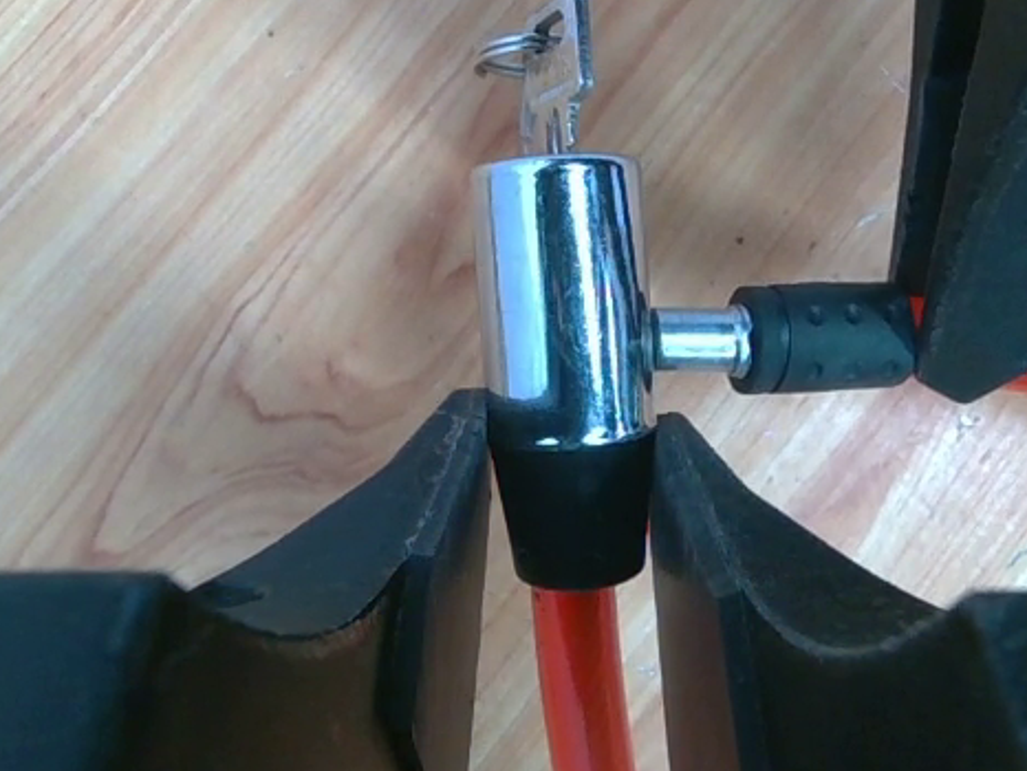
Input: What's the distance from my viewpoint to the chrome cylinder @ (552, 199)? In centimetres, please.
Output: 12.6
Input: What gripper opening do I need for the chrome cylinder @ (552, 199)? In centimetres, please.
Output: 2.2
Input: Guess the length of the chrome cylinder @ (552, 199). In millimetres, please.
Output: 39
